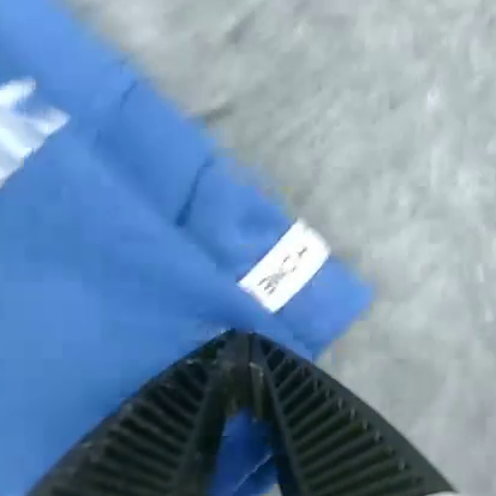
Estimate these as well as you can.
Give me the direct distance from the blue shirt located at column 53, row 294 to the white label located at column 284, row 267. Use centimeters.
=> 5.1 centimeters.
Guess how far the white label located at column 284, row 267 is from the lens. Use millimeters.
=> 123 millimeters.
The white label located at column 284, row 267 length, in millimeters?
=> 21 millimeters.
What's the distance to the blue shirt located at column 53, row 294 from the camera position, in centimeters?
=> 12.0 centimeters.
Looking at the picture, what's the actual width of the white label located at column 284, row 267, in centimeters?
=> 1.1 centimeters.
